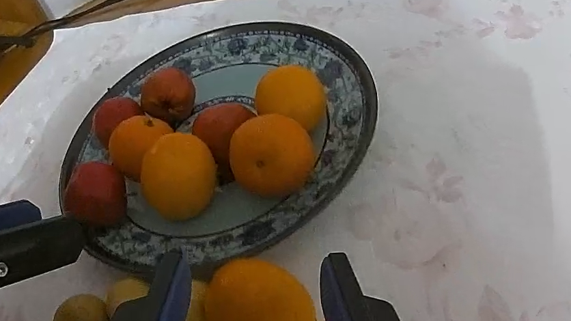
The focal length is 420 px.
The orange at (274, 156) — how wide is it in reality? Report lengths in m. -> roughly 0.035 m
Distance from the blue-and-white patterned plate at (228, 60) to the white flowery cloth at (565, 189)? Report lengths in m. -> roughly 0.208 m
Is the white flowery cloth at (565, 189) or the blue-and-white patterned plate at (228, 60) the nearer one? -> the white flowery cloth
